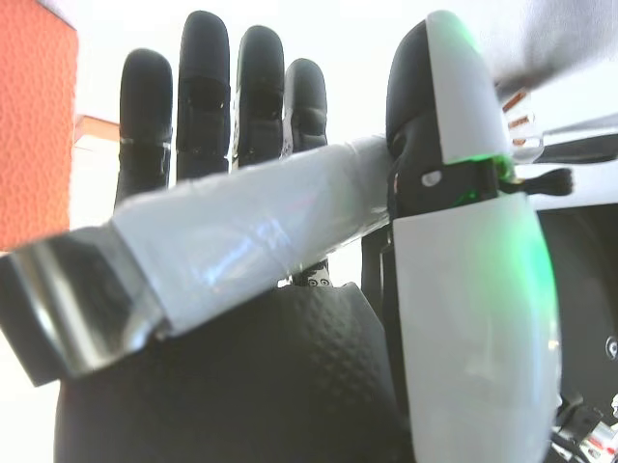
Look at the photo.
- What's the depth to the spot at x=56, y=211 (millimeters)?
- Approximately 120 mm
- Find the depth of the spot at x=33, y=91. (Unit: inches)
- Approximately 4.4 in
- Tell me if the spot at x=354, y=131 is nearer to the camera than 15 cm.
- No
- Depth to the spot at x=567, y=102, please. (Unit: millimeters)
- Approximately 189 mm
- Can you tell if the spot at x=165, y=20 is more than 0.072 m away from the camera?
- Yes
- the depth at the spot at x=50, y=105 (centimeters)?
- Approximately 11.7 cm
